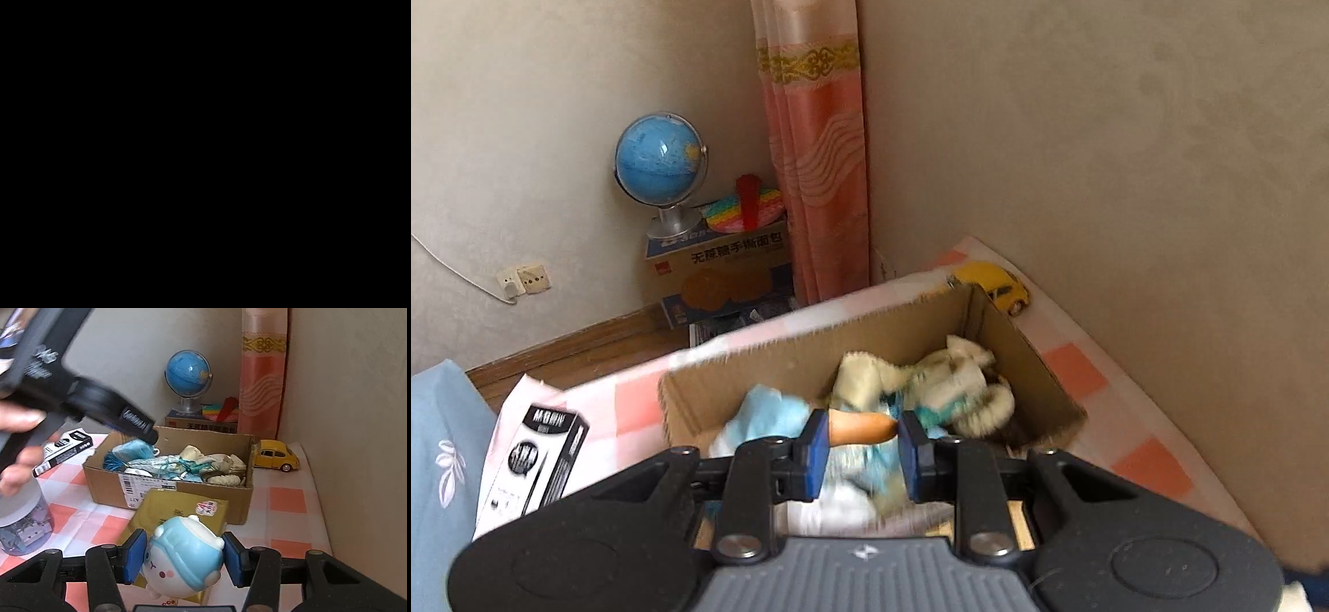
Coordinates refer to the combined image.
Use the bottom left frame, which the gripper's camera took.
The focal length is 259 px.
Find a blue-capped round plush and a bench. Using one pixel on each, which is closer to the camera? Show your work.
Blue-capped round plush: at (185, 559), depth ≈ 11.6 cm
Bench: at (292, 497), depth ≈ 37.3 cm
Depths: 11.6 < 37.3
Closer to the camera: blue-capped round plush
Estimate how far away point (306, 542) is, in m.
0.298
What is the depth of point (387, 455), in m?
0.186
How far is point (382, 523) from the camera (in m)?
0.183
